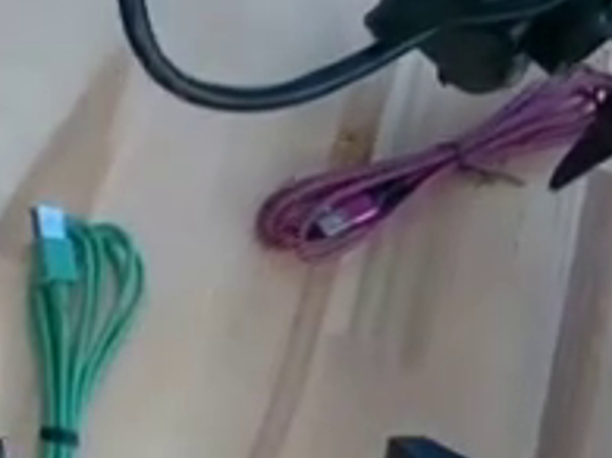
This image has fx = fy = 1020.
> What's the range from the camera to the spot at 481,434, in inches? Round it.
15
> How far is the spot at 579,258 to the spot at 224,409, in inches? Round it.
6
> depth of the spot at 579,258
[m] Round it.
0.42
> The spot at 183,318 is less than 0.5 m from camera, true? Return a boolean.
true
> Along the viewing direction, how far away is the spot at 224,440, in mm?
344
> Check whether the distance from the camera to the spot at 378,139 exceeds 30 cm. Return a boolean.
true
